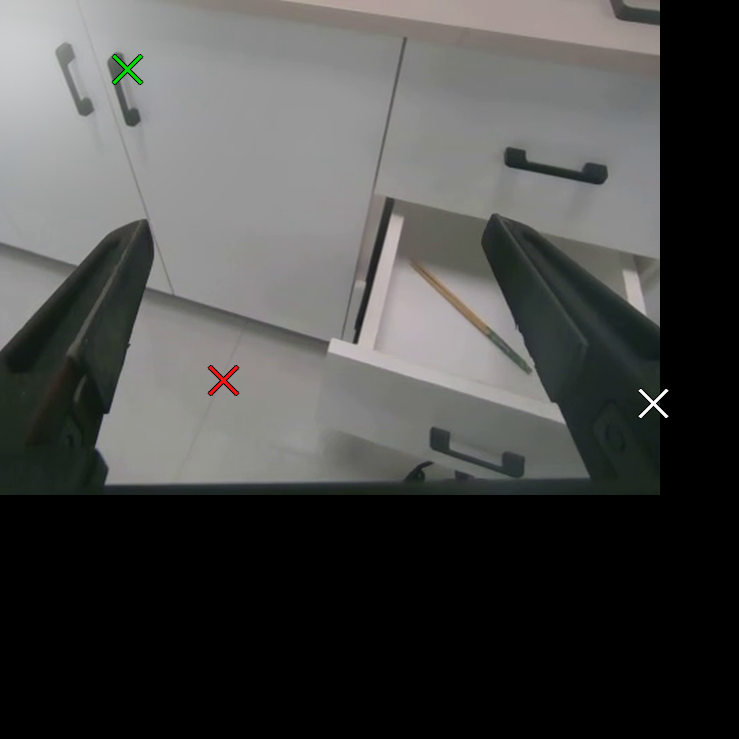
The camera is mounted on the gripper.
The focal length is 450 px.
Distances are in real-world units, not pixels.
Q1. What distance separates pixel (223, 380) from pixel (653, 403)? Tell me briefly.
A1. It's about 100.6 cm.

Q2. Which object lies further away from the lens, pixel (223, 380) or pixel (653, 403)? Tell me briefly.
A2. It's pixel (223, 380).

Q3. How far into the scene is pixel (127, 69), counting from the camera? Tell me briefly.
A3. 57.6 cm or so.

